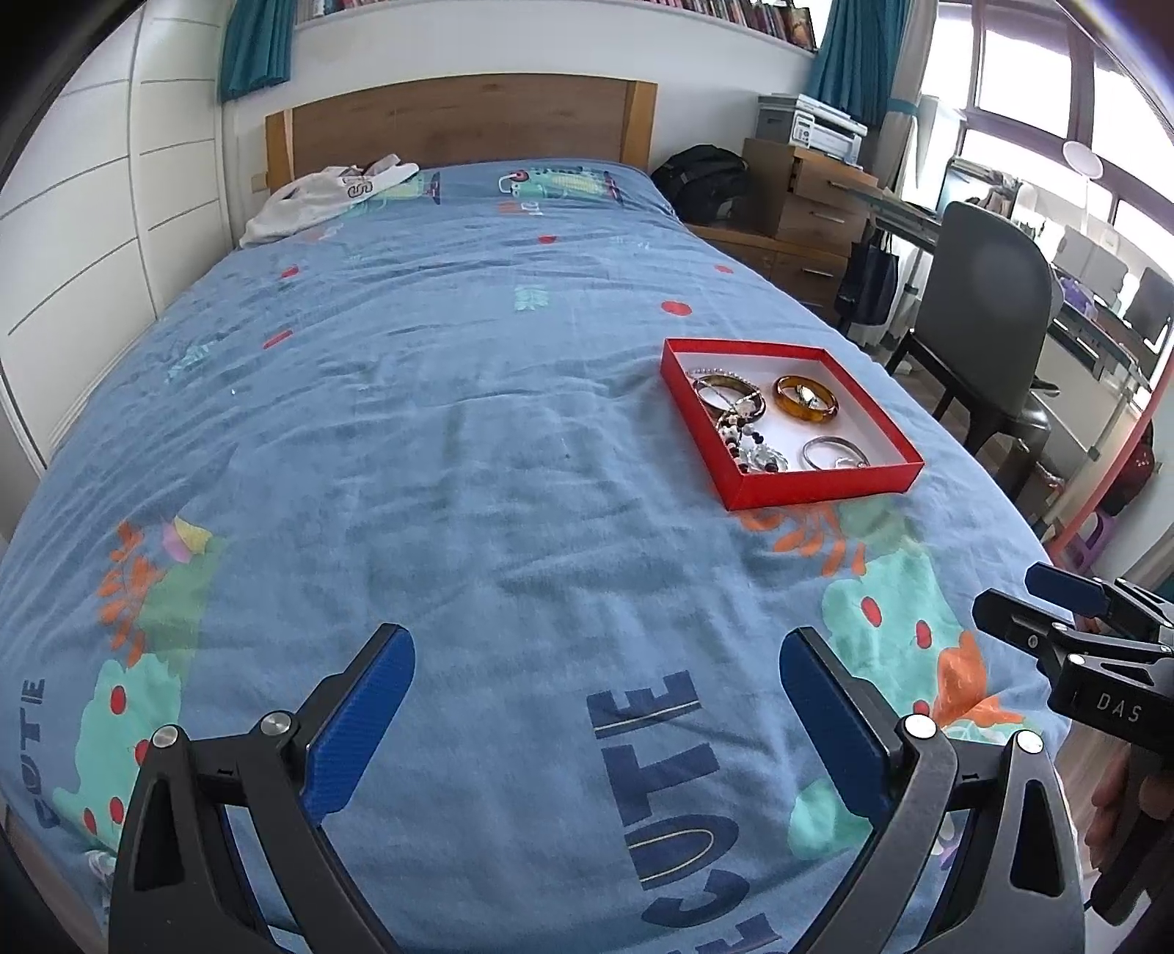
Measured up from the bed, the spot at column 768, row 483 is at 24mm.
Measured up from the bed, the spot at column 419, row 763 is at 0mm.
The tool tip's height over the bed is 117mm.
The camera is 236mm above the bed.
